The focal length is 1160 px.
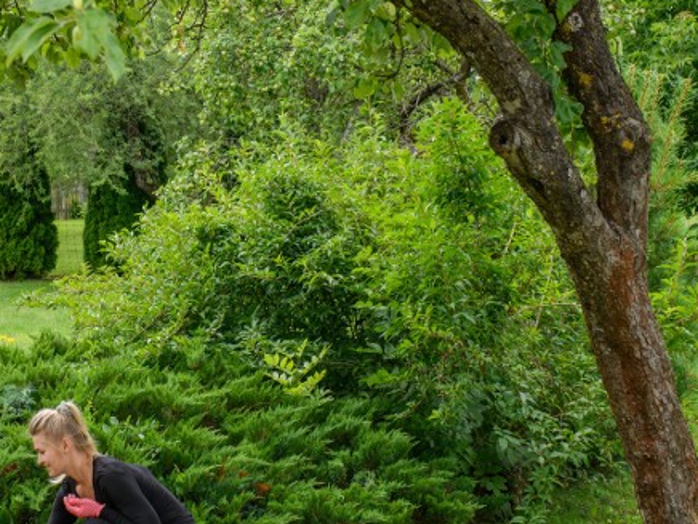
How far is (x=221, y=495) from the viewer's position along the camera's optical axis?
5438 mm

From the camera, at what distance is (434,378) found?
6.34 metres

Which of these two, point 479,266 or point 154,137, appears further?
point 154,137

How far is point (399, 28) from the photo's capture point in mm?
4968

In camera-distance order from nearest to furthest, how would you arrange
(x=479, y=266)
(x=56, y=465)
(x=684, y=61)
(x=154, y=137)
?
(x=56, y=465) → (x=479, y=266) → (x=684, y=61) → (x=154, y=137)

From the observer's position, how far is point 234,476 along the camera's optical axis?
550cm

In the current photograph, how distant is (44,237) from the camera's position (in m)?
20.8

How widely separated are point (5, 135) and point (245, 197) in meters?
13.0

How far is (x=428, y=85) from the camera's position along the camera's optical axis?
10.6 meters

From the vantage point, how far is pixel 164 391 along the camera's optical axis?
600 cm

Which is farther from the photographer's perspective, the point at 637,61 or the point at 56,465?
the point at 637,61

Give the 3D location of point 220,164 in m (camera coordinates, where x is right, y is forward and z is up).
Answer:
(-1.64, 14.71, 1.24)

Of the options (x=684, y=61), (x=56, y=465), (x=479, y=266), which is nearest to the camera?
(x=56, y=465)

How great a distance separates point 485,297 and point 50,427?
101 inches

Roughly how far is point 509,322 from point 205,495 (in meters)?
1.93

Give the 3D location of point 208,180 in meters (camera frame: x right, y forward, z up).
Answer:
(-1.04, 8.56, 0.61)

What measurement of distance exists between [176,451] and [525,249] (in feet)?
7.56

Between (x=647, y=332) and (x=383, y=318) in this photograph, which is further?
(x=383, y=318)

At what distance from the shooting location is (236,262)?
7032mm

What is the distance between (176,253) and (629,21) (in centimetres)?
898

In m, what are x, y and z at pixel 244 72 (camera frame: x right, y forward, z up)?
(-1.29, 14.24, 2.32)

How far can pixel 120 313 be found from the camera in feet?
23.4

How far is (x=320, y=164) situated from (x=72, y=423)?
3300mm
